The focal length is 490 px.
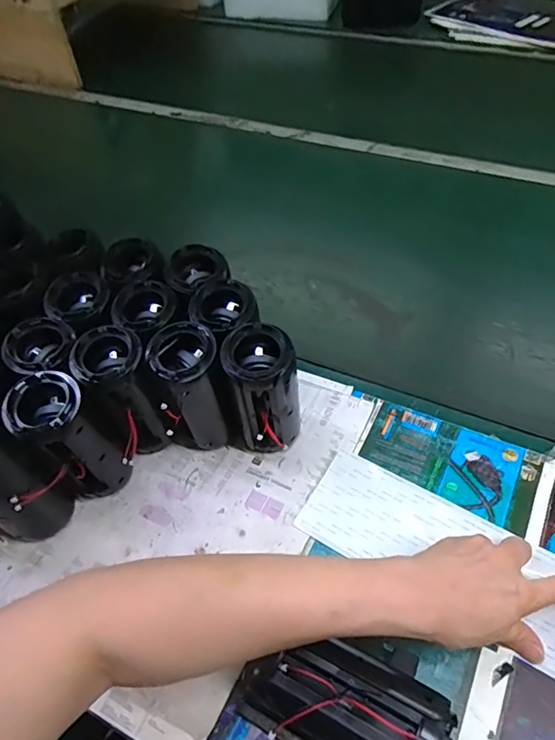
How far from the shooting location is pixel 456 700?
0.35 meters

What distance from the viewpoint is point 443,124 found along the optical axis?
1531mm

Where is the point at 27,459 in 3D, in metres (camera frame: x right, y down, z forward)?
(-0.217, 0.080, 0.428)

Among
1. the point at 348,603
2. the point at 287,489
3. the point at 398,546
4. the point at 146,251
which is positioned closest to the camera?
the point at 348,603

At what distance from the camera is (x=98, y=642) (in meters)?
0.27

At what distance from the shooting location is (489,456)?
0.48 meters

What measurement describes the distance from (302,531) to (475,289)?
619mm

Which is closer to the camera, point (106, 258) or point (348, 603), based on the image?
point (348, 603)

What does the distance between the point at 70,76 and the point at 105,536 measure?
121.9cm

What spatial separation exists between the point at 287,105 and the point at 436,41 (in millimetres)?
529

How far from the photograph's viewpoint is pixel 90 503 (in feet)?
1.62

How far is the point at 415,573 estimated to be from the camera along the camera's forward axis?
1.091 feet

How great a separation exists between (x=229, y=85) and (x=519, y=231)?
1281 millimetres

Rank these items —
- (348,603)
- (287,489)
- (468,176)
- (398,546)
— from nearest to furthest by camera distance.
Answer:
(348,603), (398,546), (287,489), (468,176)

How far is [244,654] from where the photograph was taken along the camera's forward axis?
30.0 centimetres

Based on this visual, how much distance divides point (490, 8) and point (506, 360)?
1061mm

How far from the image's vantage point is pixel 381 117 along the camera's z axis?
5.170 ft

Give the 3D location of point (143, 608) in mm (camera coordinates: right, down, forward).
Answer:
(-81, 144, 285)

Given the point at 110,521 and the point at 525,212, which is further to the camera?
the point at 525,212

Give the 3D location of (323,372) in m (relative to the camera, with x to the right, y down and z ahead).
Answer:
(0.055, 0.005, 0.577)

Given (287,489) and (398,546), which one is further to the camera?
(287,489)

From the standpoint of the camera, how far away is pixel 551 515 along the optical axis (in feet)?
1.45

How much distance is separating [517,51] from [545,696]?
1.39 m
